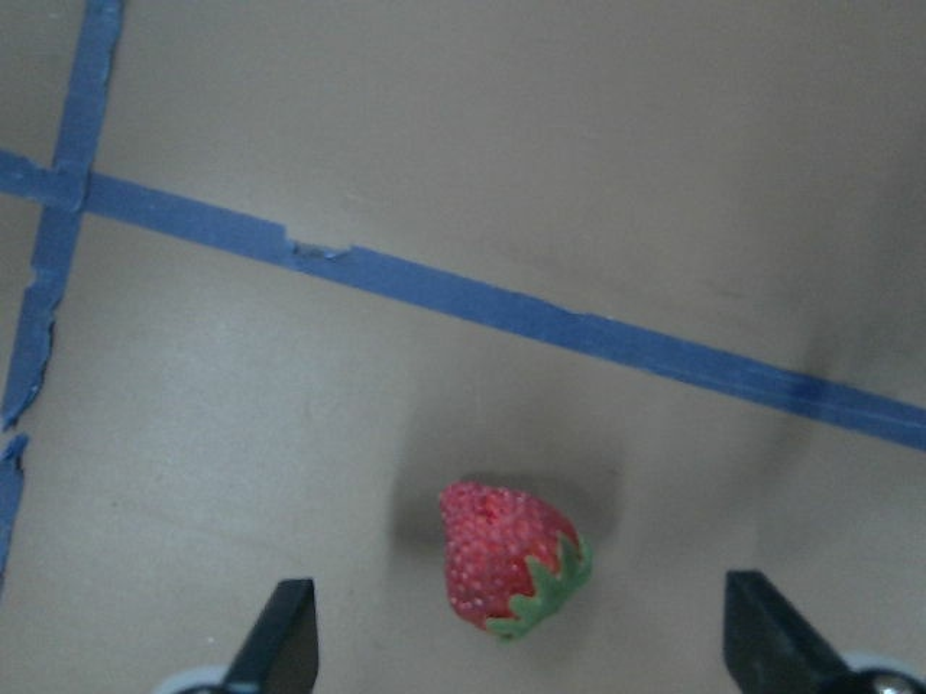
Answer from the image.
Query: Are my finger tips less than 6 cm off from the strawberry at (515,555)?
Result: yes
